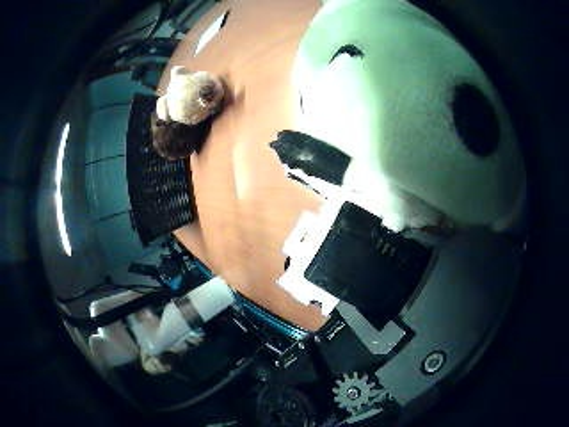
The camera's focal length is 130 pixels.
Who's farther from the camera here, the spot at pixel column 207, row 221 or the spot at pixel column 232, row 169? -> the spot at pixel column 207, row 221
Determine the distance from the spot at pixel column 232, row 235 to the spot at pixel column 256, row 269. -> 6.6 centimetres
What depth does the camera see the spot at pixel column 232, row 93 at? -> 13.5 centimetres
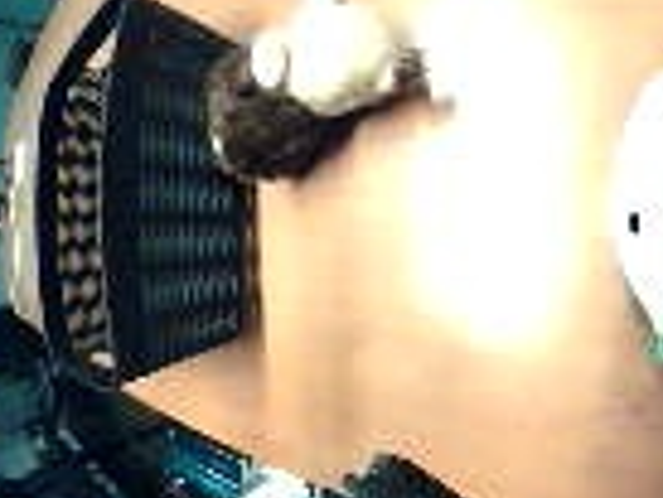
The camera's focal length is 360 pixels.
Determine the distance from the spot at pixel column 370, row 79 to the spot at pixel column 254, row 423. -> 34.0 centimetres
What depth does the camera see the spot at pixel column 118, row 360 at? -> 24.8 centimetres
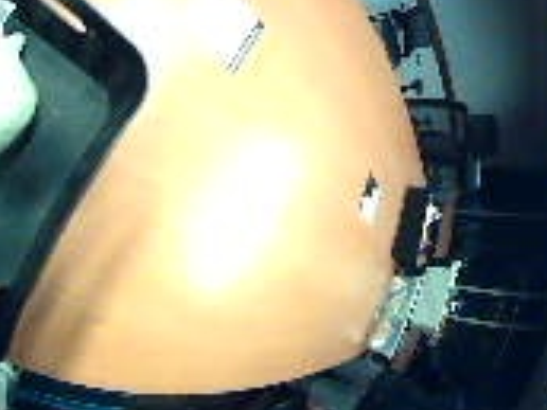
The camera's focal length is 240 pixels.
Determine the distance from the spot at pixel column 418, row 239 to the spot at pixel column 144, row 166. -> 131.7 centimetres
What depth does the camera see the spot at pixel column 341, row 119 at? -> 68.4 centimetres
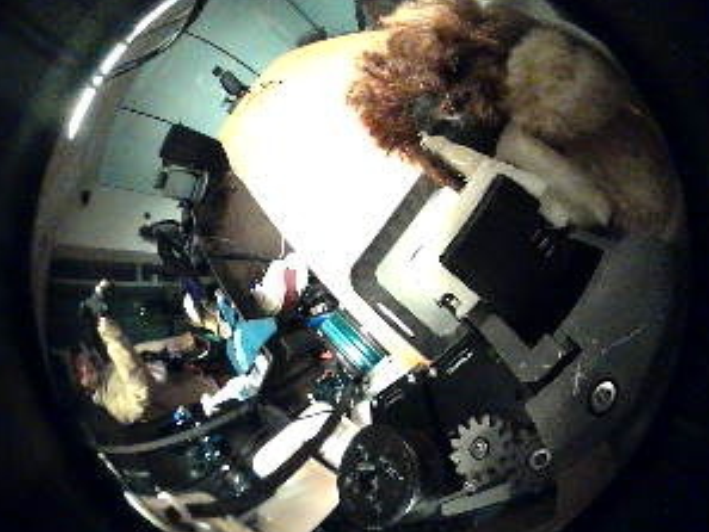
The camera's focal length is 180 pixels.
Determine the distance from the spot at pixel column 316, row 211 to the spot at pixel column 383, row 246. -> 31.6 centimetres
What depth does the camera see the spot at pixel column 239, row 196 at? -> 238.5 centimetres
